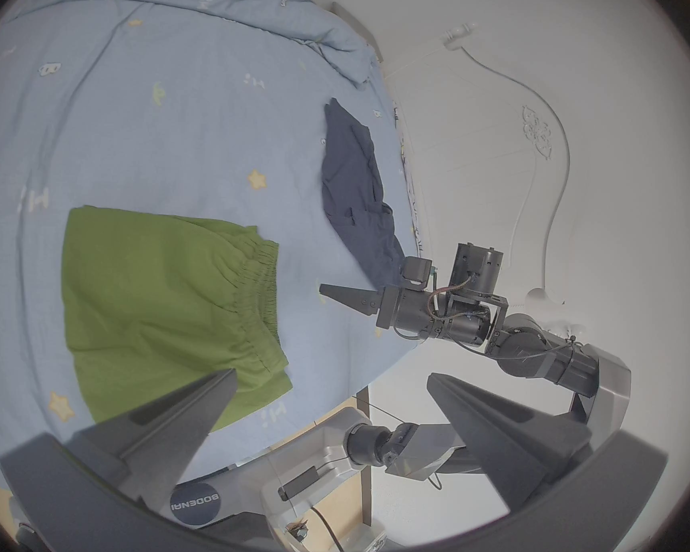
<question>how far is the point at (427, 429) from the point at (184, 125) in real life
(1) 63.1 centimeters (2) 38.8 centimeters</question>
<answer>(1)</answer>
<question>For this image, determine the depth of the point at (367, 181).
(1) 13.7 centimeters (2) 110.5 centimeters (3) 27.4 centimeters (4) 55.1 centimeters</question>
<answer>(4)</answer>
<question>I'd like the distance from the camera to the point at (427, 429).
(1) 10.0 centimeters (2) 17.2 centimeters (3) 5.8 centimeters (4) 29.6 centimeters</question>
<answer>(4)</answer>
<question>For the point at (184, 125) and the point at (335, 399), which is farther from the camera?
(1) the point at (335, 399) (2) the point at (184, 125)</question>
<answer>(1)</answer>
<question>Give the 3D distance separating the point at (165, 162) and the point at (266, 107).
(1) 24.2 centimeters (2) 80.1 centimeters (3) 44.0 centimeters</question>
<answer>(1)</answer>
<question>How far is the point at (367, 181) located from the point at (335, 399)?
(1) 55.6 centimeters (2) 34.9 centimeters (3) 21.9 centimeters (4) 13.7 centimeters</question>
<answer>(1)</answer>
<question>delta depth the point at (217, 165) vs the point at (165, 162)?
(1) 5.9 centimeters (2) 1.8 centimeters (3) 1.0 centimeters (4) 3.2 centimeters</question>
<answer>(1)</answer>
